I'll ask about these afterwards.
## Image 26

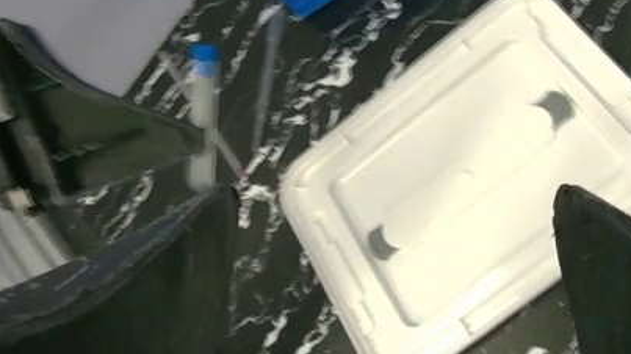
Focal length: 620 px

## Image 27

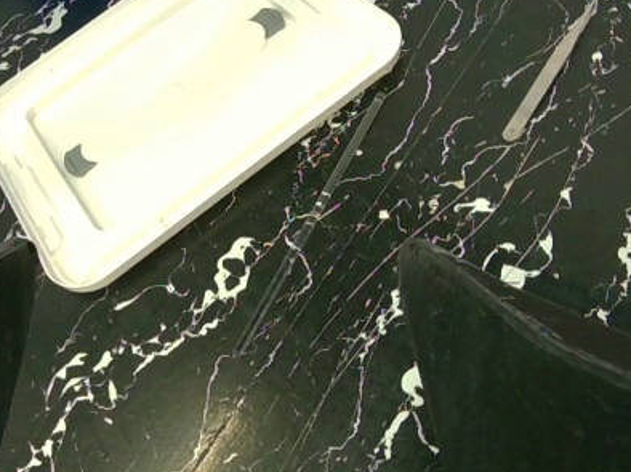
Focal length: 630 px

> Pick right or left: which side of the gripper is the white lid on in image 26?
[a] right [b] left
[a]
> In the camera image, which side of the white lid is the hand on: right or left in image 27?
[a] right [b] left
[a]
